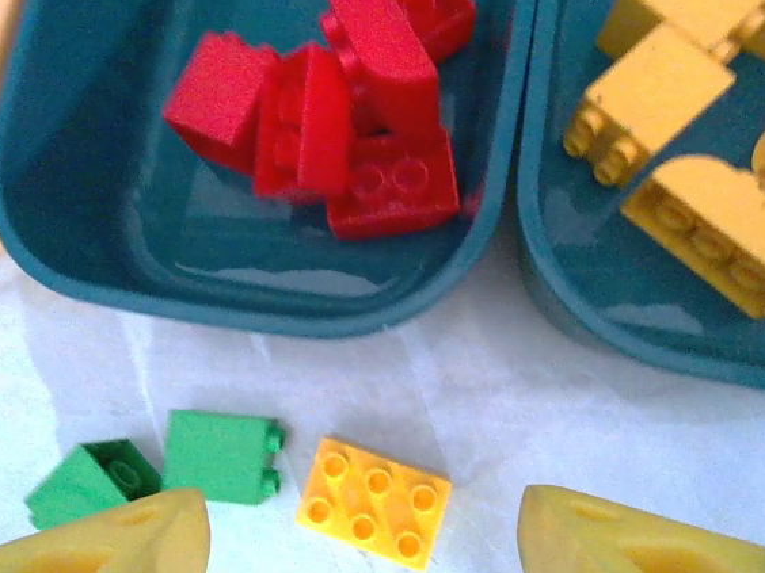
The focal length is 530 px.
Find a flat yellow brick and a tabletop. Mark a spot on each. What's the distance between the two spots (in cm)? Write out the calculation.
Flat yellow brick: at (373, 500), depth ≈ 18.2 cm
Tabletop: at (577, 394), depth ≈ 19.9 cm
Offset in the image plane ≈ 8.4 cm
Depth offset = 19.9 - 18.2 = 1.7 cm
Distance = sqrt(offset in the image plane^2 + depth offset^2) = sqrt(8.4^2 + 1.7^2) = 8.6 cm
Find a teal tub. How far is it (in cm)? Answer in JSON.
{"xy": [48, 217], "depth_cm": 18.3}
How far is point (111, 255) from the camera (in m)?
0.215
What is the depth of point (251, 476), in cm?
19.3
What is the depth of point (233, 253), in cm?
22.2
